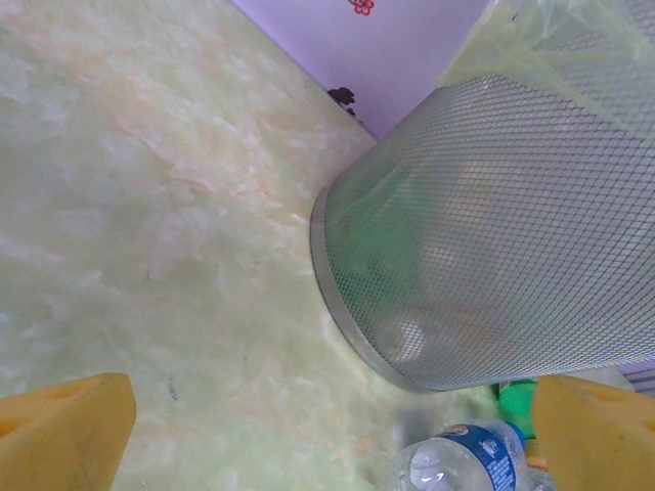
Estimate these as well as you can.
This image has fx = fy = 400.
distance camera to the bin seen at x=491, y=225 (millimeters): 208
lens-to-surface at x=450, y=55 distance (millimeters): 426
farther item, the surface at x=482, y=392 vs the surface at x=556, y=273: surface at x=482, y=392
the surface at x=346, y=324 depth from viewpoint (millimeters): 291
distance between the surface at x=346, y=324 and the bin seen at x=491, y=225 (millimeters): 129
